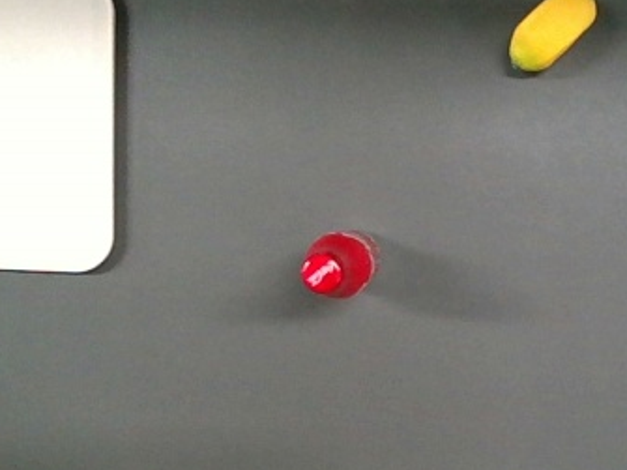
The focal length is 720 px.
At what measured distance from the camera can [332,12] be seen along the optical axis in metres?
0.664

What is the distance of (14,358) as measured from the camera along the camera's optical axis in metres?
0.716

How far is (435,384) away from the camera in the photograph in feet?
2.149

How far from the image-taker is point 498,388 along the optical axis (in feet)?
2.119

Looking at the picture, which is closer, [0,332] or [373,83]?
[373,83]

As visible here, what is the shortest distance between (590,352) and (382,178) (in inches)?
9.84

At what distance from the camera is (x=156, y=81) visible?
0.690m

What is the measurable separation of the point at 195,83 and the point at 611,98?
1.231 feet

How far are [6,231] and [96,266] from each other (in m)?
0.089

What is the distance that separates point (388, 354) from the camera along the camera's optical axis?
661 millimetres

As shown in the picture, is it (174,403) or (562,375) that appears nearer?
(562,375)

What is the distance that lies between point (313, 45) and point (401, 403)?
336mm

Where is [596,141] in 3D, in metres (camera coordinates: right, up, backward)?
(0.255, 0.086, -0.629)

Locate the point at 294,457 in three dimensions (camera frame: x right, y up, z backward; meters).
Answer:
(-0.017, -0.210, -0.676)

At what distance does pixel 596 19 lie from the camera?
2.061 feet

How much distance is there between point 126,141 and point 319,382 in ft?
0.925

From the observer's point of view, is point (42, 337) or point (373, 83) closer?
point (373, 83)

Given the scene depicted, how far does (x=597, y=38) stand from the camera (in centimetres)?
62.8

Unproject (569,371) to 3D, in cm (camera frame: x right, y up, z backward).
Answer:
(23.6, -12.6, -63.5)

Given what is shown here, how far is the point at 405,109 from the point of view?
65.5 centimetres

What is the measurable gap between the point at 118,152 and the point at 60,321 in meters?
0.166
